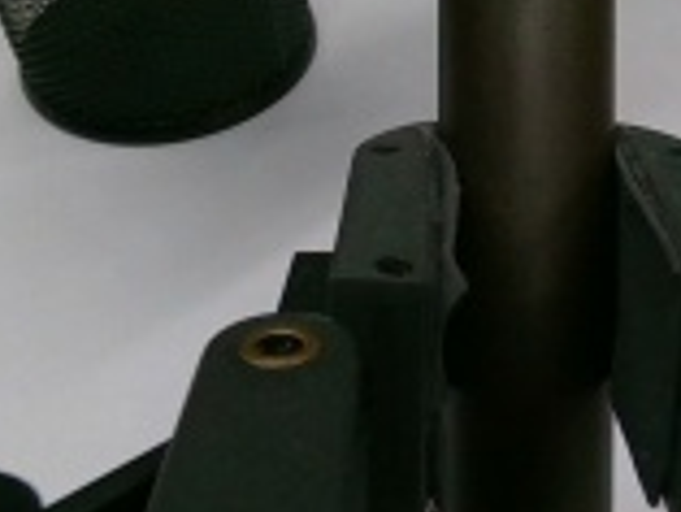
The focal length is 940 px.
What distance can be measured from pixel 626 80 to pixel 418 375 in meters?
0.199

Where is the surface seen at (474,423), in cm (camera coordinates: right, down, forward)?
(1.3, 1.6, 9.3)

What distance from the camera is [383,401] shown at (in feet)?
0.250

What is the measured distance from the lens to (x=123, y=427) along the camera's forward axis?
194mm

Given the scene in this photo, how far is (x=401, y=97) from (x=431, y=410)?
18.5cm

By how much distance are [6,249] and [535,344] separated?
16.9 cm

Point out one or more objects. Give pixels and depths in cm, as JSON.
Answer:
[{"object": "comb", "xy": [531, 15], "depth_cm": 8.1}]

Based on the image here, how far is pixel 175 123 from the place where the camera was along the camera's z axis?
0.808 feet

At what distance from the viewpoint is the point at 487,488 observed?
0.091 metres

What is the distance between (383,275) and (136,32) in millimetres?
170

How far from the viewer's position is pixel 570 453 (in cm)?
9.0

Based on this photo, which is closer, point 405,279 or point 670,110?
point 405,279

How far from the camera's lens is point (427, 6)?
0.920 ft

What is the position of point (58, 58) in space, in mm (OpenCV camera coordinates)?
(-68, -49, 239)

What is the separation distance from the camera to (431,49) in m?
0.266

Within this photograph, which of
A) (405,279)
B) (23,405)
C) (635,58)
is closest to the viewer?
(405,279)

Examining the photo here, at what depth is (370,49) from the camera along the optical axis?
0.879 feet

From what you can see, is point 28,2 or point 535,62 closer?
point 535,62
